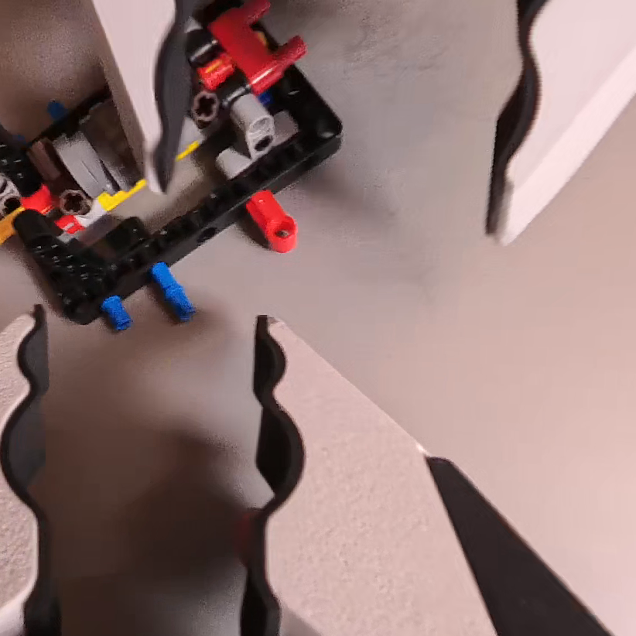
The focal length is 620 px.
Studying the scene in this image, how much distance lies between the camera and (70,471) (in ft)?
0.517

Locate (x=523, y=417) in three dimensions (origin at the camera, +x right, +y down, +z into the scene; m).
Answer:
(0.045, 0.025, 0.164)

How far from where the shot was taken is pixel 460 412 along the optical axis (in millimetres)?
164

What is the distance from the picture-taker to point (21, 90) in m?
0.189

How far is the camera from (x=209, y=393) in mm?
164

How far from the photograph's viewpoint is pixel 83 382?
0.164 meters

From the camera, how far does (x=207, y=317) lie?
0.558 feet

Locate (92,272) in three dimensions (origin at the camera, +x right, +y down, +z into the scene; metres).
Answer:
(-0.063, -0.012, 0.162)

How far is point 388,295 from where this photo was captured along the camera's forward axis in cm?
17.2

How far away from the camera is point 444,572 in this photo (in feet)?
0.255

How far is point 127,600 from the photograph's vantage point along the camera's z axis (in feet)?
0.489
